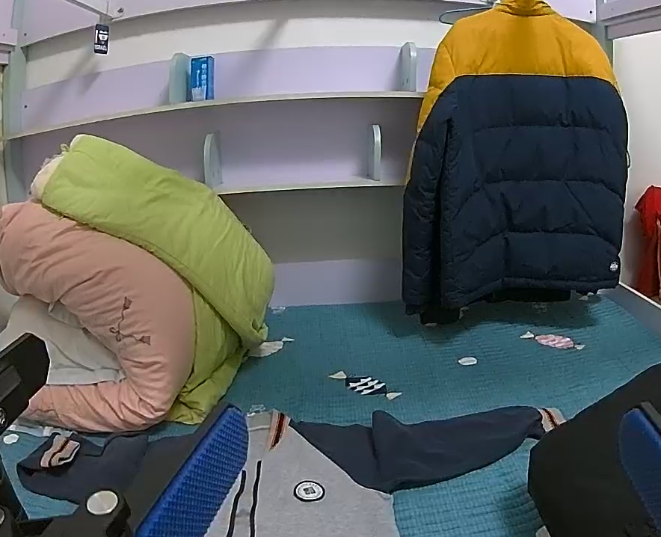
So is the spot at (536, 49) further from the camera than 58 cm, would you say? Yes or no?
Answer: yes
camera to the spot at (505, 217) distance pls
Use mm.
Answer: ~1075 mm
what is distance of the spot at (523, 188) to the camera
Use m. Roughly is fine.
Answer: ~1.05 m
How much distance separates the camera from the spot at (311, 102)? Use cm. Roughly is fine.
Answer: ~127 cm
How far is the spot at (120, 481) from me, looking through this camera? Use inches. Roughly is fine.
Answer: ~28 in
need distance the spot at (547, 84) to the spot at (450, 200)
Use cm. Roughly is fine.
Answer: ~39 cm
